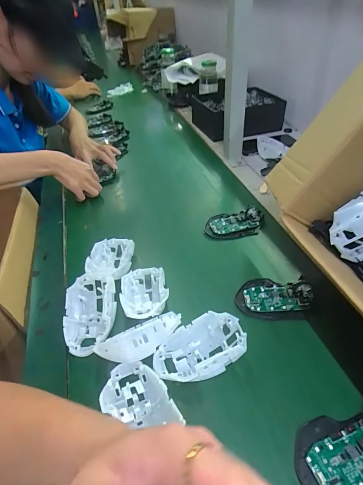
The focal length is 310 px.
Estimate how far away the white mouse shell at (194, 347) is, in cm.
38.4
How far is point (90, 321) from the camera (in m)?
0.417
